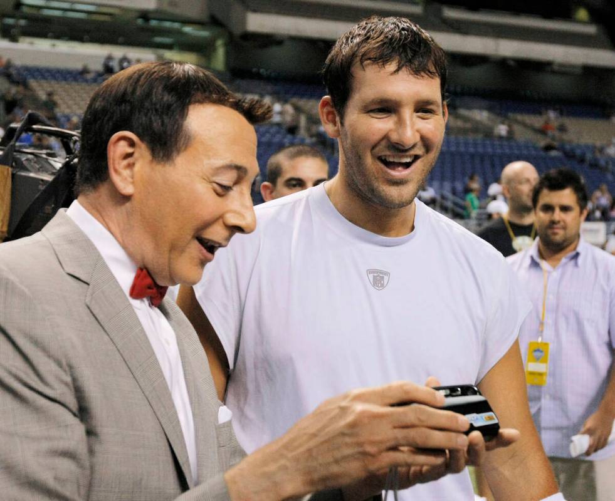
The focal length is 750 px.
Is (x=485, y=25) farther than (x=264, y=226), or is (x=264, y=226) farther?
(x=485, y=25)

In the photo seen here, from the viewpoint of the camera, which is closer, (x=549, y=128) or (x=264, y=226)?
(x=264, y=226)

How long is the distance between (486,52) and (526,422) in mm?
21191

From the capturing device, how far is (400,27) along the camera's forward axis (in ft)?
5.11

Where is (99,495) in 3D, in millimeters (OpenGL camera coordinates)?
(-278, -329, -1010)

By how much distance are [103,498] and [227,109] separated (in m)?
0.60

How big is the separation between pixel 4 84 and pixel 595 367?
14267mm

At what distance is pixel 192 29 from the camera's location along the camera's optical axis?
2188cm

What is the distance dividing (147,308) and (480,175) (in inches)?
565

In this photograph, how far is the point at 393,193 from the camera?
1519 mm

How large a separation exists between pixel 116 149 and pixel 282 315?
1.71 ft

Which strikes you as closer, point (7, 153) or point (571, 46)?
point (7, 153)

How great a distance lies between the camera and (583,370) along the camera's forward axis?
324 cm

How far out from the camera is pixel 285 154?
3818 mm

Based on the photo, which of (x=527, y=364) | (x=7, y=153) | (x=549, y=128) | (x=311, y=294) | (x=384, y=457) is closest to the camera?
(x=384, y=457)

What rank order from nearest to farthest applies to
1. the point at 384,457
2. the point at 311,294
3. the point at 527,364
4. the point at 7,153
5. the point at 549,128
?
the point at 384,457, the point at 311,294, the point at 7,153, the point at 527,364, the point at 549,128

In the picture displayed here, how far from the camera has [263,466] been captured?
104 centimetres

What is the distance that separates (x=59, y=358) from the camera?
3.24ft

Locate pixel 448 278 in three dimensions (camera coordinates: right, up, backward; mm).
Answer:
(296, -60, -1581)

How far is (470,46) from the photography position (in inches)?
836

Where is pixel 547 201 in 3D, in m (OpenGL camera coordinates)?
(1.13, 0.23, -3.56)

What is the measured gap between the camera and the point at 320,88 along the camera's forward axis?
2148 cm

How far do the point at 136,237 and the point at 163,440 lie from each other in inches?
12.1
